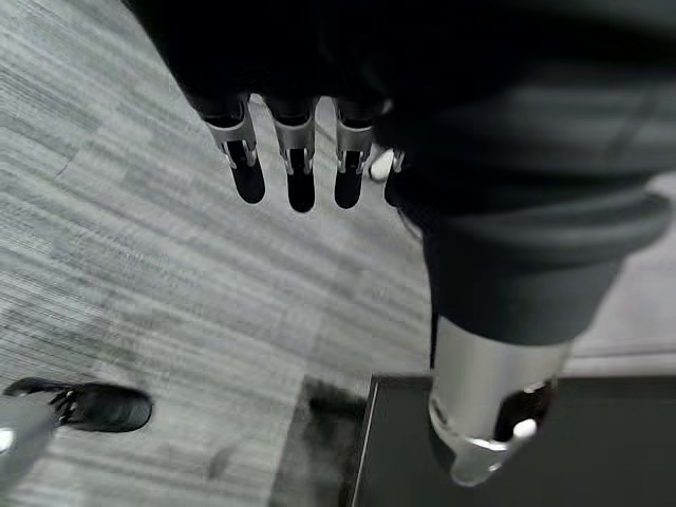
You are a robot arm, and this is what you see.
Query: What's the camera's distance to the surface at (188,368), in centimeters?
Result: 57.6 centimeters
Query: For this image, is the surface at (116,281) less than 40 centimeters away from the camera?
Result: no
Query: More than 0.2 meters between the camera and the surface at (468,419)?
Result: no
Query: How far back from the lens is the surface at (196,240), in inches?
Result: 25.1 inches
